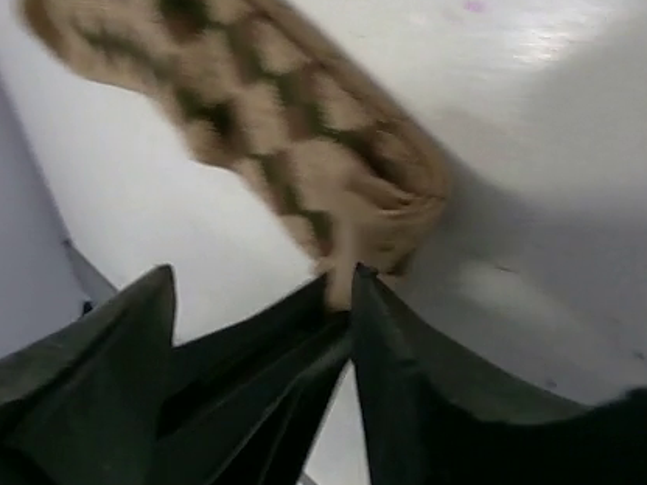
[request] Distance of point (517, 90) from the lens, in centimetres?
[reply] It's 13.3 cm away.
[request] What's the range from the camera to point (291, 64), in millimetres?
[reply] 182 mm.
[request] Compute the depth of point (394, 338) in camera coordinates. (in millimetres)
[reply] The depth is 99 mm.
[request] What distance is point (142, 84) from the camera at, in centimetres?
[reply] I'd estimate 25.9 cm.
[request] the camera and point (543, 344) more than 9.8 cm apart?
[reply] Yes
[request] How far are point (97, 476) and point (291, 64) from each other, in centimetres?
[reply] About 13.1 cm, straight-line.
